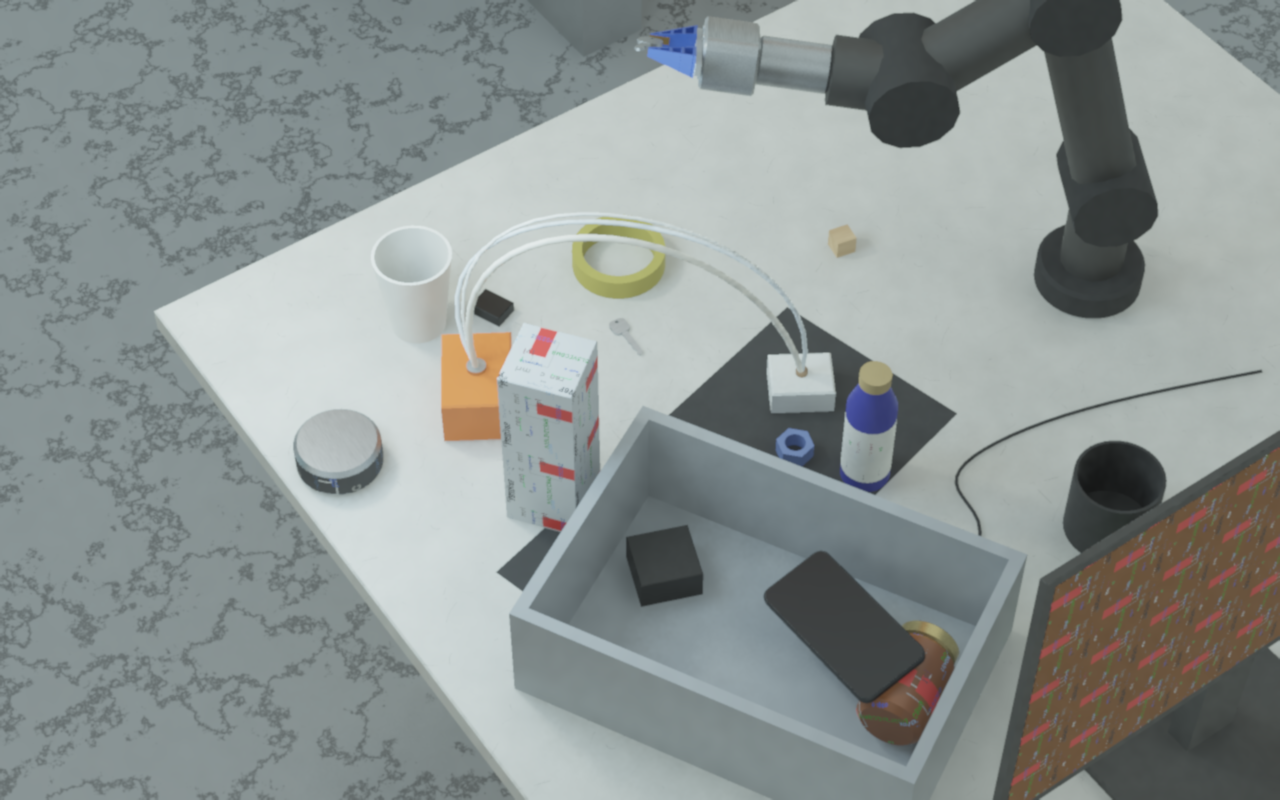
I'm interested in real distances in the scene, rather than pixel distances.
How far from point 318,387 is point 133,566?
2.917 feet

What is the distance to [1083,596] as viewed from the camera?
178.3 centimetres

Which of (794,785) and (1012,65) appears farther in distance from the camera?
(1012,65)

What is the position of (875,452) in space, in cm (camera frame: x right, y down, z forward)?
(22.2, 4.9, 233.9)

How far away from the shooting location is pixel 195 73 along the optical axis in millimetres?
3848

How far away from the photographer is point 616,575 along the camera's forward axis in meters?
2.322

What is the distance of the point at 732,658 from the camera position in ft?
7.424

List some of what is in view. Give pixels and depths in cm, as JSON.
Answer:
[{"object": "jar", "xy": [914, 691], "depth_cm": 217.0}]

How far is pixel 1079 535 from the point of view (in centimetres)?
232.6

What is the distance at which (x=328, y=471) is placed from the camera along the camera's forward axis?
2.359 metres

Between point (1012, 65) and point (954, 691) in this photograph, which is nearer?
point (954, 691)

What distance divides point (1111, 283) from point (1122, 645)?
0.695 metres

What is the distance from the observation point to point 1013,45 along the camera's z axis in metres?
2.227

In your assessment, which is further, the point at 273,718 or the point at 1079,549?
the point at 273,718

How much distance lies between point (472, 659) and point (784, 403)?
0.412 metres

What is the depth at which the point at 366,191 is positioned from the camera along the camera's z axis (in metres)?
3.688

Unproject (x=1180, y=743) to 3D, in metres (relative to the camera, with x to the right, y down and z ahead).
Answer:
(0.478, 0.304, 2.195)

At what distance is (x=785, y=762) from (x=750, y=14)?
80.15 inches
